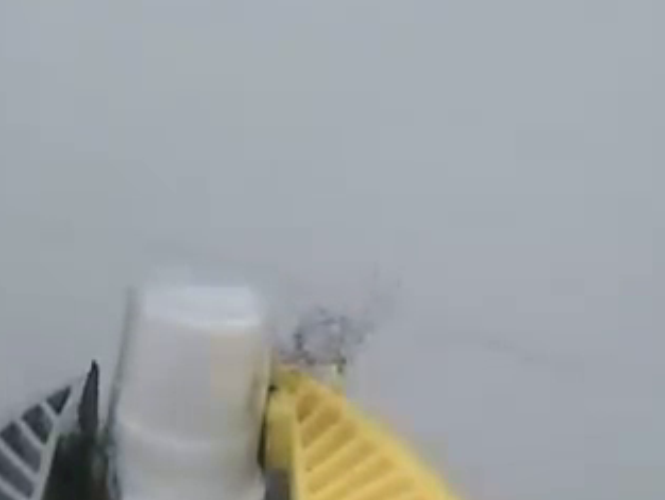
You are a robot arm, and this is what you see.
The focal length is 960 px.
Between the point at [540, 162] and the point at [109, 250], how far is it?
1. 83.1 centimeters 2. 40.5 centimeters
2
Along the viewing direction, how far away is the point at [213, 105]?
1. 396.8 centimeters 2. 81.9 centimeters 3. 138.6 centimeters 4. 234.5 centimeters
2
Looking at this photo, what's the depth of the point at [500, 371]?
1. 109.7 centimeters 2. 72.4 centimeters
2
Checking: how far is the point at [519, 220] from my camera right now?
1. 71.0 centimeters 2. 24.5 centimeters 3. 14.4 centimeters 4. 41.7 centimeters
1
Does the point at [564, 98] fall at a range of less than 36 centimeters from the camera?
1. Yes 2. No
2
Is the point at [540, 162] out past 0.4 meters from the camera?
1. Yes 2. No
1
